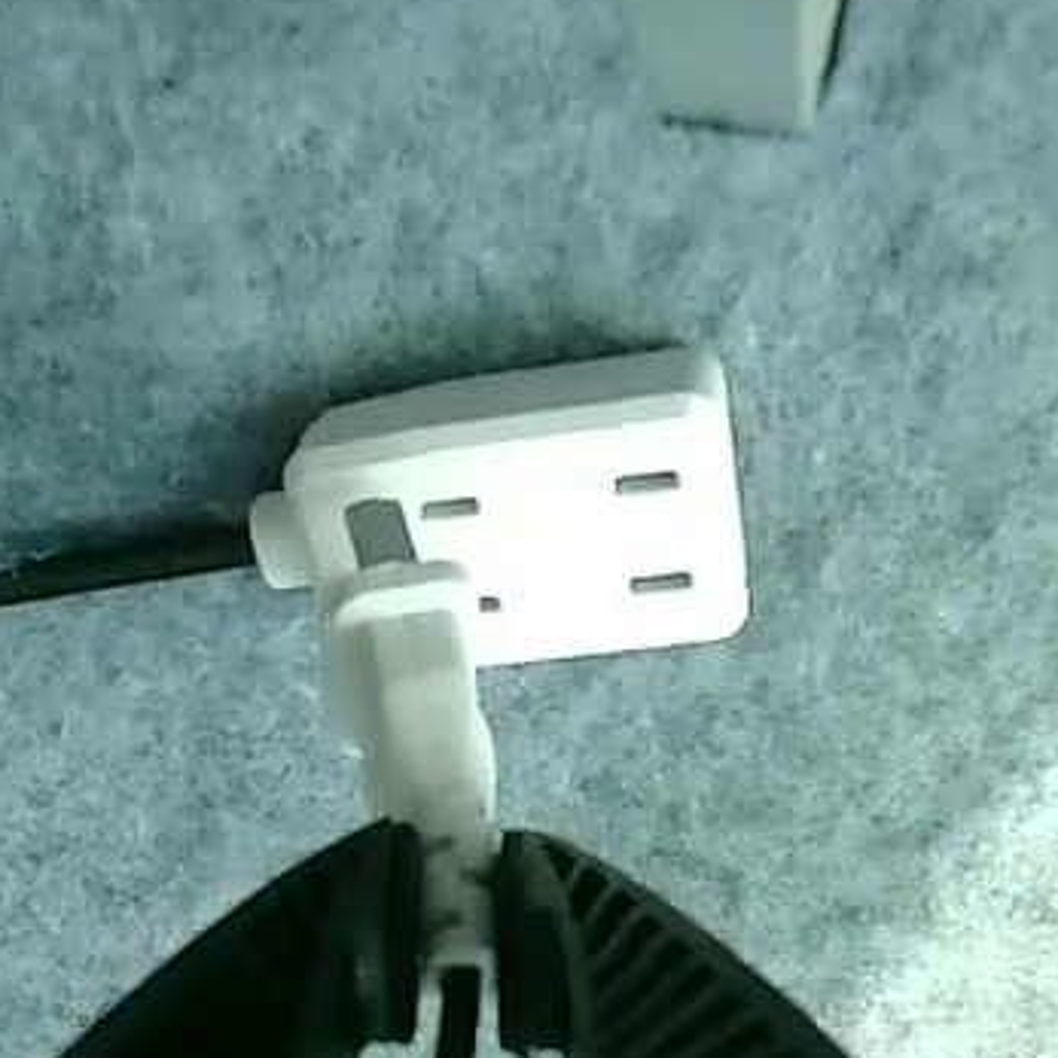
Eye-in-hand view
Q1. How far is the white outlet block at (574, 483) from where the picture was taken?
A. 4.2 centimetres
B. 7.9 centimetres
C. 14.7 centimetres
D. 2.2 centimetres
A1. C. 14.7 centimetres

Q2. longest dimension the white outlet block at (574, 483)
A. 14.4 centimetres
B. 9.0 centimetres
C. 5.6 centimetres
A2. C. 5.6 centimetres

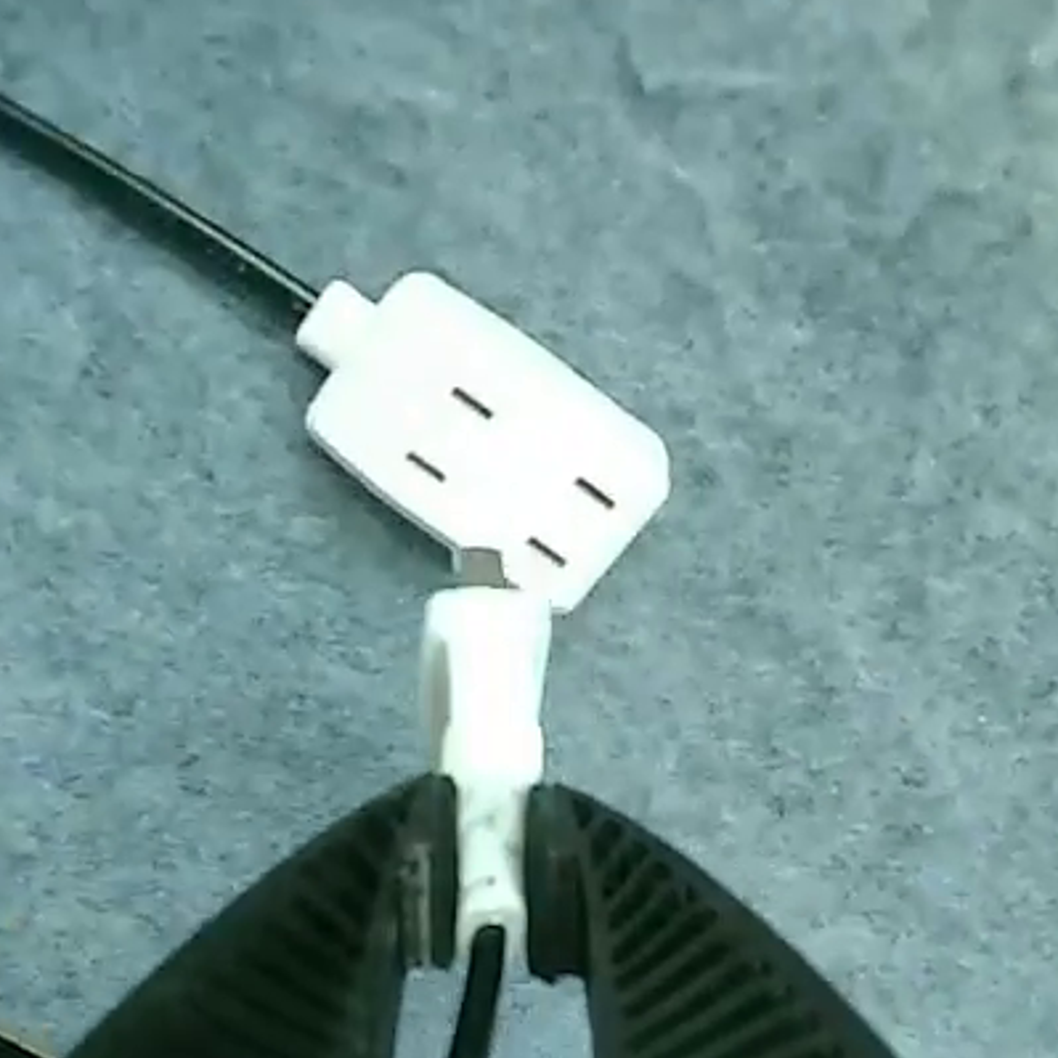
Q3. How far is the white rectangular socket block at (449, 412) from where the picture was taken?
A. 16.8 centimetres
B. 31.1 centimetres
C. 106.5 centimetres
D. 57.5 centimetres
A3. A. 16.8 centimetres

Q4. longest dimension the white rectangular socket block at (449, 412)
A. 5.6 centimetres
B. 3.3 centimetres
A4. A. 5.6 centimetres

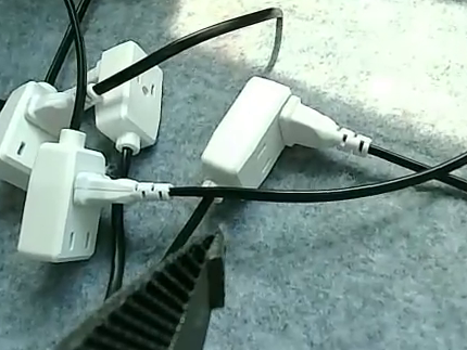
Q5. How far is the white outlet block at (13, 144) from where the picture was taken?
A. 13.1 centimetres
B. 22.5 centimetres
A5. B. 22.5 centimetres

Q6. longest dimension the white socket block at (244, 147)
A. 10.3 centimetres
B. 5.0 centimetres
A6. B. 5.0 centimetres

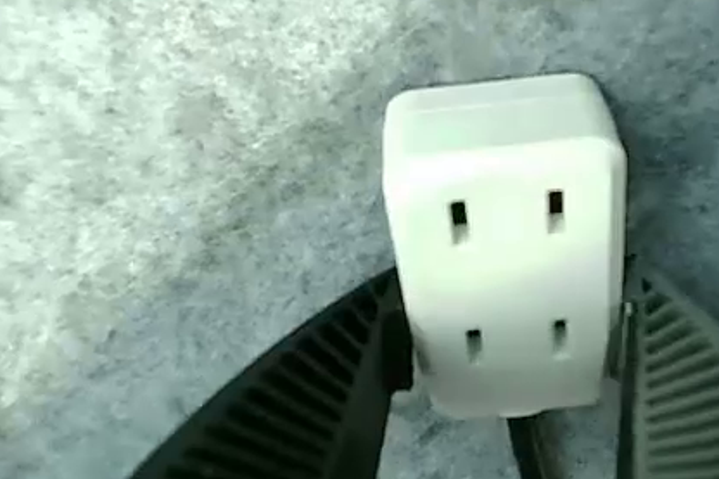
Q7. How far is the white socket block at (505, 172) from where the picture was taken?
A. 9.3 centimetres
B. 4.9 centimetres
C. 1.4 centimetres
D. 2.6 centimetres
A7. A. 9.3 centimetres

